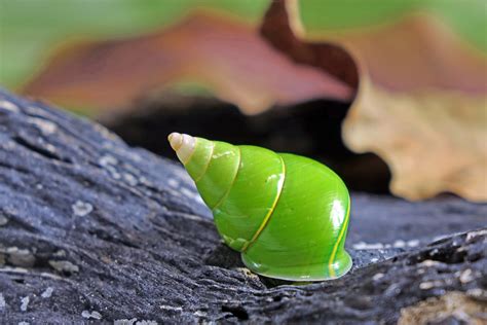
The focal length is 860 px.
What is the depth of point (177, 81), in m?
0.257
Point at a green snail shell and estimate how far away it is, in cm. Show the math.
Pixel: (271, 207)
Edges: (171, 135), (349, 264)
Span in pixels = sqrt((349 - 171)**2 + (264 - 135)**2) = 220 px
Actual span ~ 3.6 cm
Depth = focal length * actual span / span in pixels = 860 * 3.6 / 220 = 14.1 cm
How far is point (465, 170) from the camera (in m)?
0.243
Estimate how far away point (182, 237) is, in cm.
16.0
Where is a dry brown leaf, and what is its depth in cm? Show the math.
Pixel: (178, 62)
Edges: (24, 89), (344, 83)
Span in pixels = sqrt((344 - 24)**2 + (89 - 83)**2) = 320 px
Actual span ~ 9.9 cm
Depth = focal length * actual span / span in pixels = 860 * 9.9 / 320 = 26.6 cm
